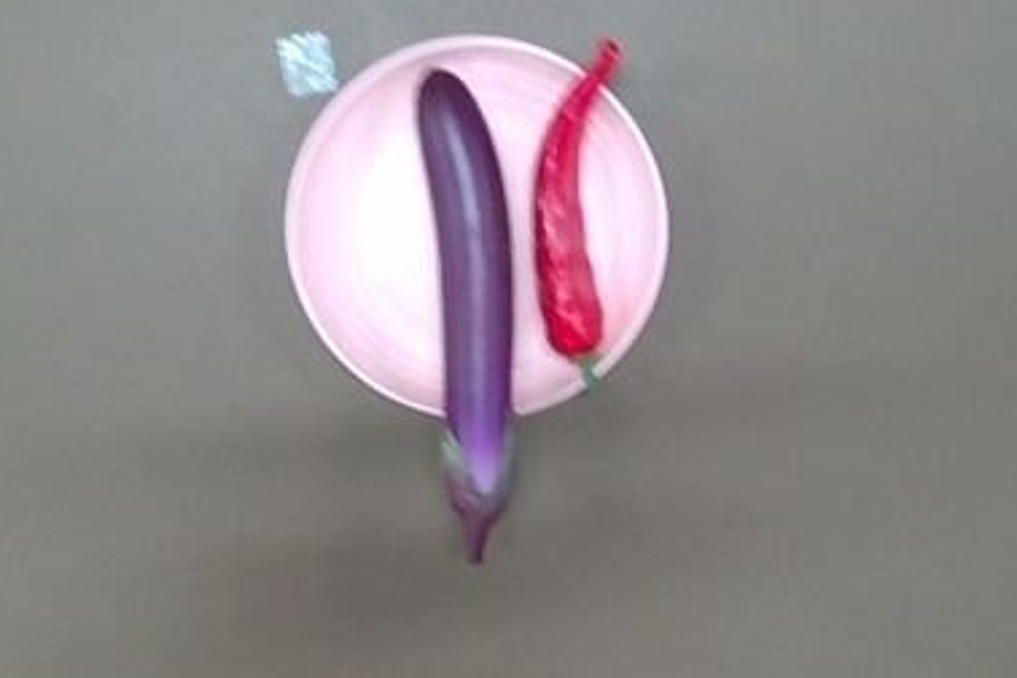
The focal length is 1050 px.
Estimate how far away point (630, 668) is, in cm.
61.3
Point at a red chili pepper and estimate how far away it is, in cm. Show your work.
Location: (571, 305)
Edges: (563, 355), (579, 81)
Span in pixels = √((579 − 563)² + (355 − 81)²) = 274 px
True span ≈ 14.0 cm
Distance from the camera = focal length × true span ÷ span in pixels = 1050 × 14.0 ÷ 274 = 53.6 cm
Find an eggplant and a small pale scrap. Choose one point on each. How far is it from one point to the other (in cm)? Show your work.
Eggplant: at (469, 205), depth ≈ 51.8 cm
Small pale scrap: at (308, 63), depth ≈ 55.3 cm
Gap across the image ≈ 11.8 cm
Depth gap = 55.3 − 51.8 = 3.5 cm
Distance = √(gap across the image² + depth gap²) = √(11.8² + 3.5²) = 12.3 cm
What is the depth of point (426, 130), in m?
0.524
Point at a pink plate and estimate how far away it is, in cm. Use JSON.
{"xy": [361, 240], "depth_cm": 56.0}
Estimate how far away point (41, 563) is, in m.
0.597
